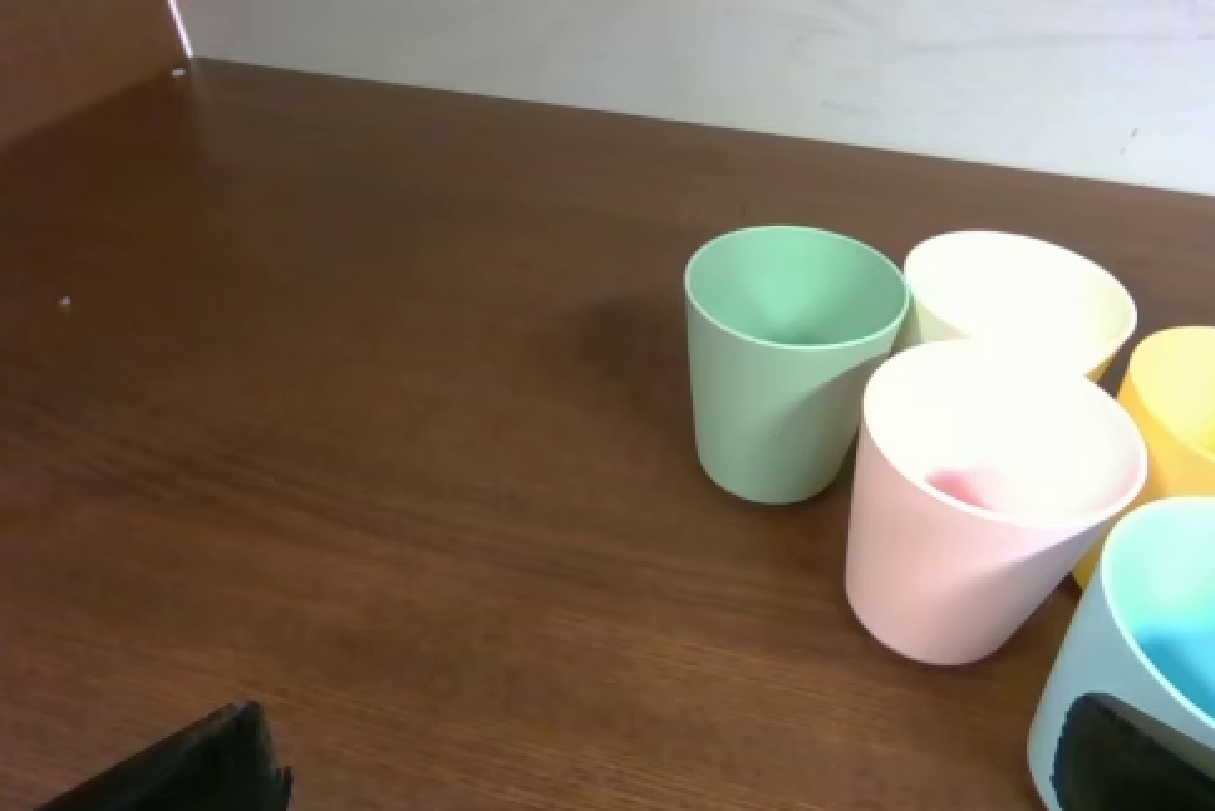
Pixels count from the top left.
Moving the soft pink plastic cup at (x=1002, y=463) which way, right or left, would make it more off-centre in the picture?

right

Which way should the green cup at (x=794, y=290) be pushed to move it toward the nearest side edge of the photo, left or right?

right

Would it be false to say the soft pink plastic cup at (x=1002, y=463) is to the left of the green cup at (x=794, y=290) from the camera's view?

yes

